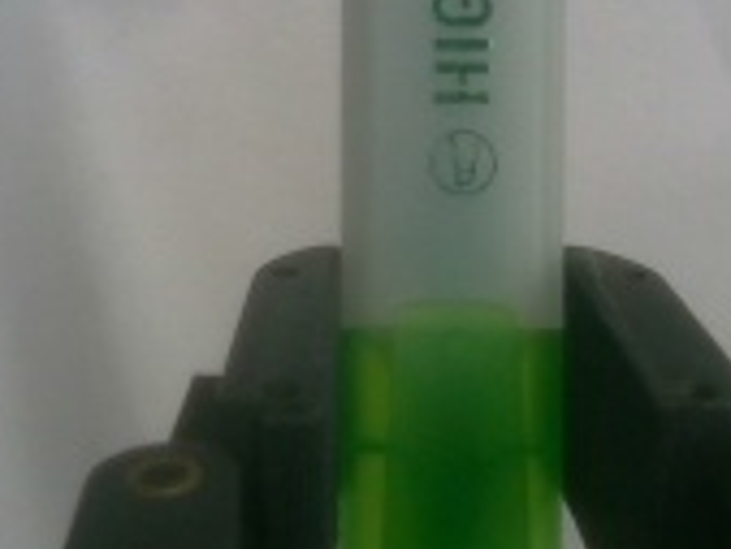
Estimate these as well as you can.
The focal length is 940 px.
Q1. Can you see whether the spot at x=105, y=382 or the green highlighter at x=452, y=175 is farther from the camera? Answer in a sentence.
A1. I'd go with the spot at x=105, y=382.

Q2. Work out how far the green highlighter at x=452, y=175 is from the spot at x=62, y=322. Tell me briefly.
A2. About 4.4 inches apart.

Q3. Kindly provide the distance between the spot at x=356, y=494 and the spot at x=672, y=170. Tell me briefly.
A3. About 7.6 inches, straight-line.

Q4. How far from the camera would you say the spot at x=400, y=313 is? Tell me briefly.
A4. 3.3 inches or so.

Q5. What's the depth of the spot at x=356, y=494 in this frame? Answer in a sentence.
A5. That's 3.3 inches.

